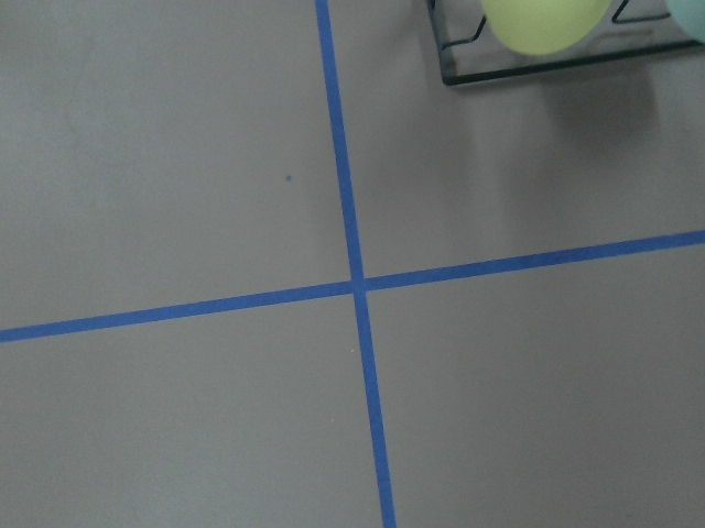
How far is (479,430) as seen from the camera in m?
0.39

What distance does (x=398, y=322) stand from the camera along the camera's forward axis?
0.40m

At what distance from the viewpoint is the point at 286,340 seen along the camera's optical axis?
405 millimetres

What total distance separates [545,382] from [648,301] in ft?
0.32

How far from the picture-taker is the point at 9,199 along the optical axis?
0.42 metres

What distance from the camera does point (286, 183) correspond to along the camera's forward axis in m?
0.41

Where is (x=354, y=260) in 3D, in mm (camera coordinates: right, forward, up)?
(1, 403, 5)

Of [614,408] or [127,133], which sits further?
[127,133]

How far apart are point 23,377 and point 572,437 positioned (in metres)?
0.44

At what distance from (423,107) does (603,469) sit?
1.016 ft

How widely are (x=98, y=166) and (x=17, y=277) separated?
11.5 centimetres

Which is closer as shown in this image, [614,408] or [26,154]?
[614,408]

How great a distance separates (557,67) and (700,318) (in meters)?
0.22

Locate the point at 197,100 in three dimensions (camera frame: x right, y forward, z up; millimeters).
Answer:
(-126, 416, 135)

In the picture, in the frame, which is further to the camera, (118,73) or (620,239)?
(118,73)

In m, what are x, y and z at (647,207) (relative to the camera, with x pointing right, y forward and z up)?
(0.224, 0.388, 0.045)

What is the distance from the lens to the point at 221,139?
414 millimetres

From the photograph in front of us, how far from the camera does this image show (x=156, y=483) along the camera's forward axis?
0.41 m

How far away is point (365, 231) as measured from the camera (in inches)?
15.86

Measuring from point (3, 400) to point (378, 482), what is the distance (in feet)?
1.03

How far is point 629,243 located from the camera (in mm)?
388
